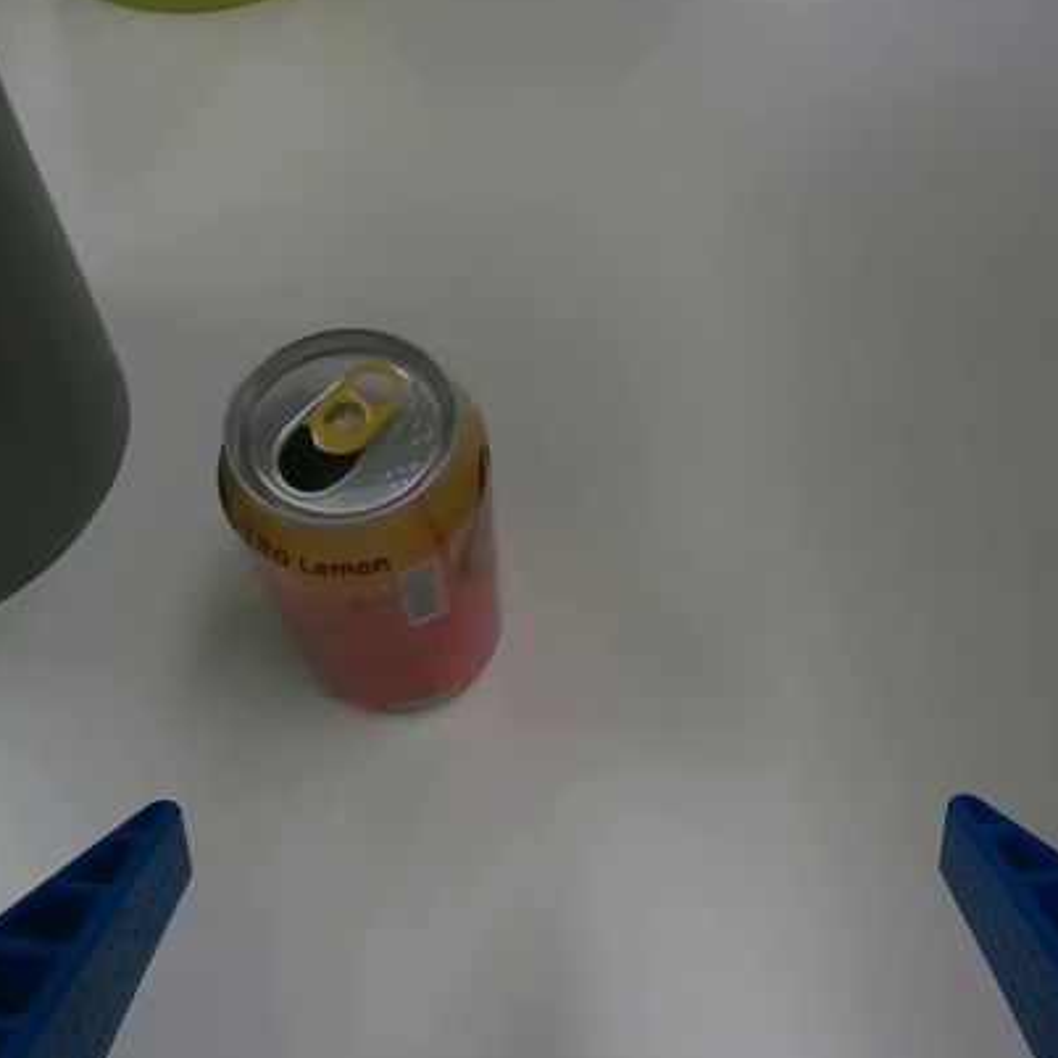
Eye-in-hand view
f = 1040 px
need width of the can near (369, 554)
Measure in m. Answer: 0.062
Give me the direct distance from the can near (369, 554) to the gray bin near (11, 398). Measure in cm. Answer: 14.4
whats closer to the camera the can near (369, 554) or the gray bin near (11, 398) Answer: can
